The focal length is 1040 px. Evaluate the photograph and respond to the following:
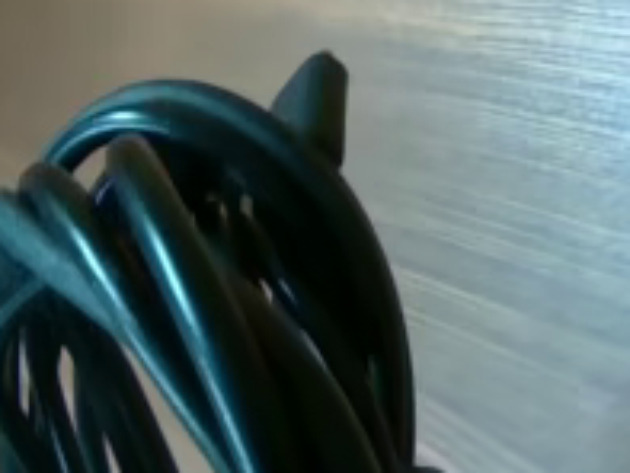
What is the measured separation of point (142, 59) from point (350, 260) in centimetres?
47.9

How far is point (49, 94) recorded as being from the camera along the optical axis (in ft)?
2.084

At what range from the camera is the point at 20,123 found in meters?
0.660

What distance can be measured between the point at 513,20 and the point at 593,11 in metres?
0.034

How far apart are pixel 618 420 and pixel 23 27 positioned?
1.680 feet

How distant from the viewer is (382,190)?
1.306 feet

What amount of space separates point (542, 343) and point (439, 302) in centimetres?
4.8

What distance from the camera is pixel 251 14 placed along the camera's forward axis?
487mm

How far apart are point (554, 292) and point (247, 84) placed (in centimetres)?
20.5

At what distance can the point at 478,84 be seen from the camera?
36.9 centimetres

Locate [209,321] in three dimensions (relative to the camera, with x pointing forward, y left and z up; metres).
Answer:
(0.082, 0.008, -0.006)

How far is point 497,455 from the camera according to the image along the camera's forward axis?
0.335 metres

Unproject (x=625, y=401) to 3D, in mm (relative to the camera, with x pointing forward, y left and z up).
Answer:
(304, -91, -48)

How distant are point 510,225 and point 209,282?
0.273m

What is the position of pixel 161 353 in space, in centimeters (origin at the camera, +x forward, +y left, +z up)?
(8.6, 1.2, -0.9)

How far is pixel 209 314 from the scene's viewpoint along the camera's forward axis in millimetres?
82

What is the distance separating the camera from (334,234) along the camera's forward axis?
0.100m

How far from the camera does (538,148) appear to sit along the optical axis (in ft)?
1.124
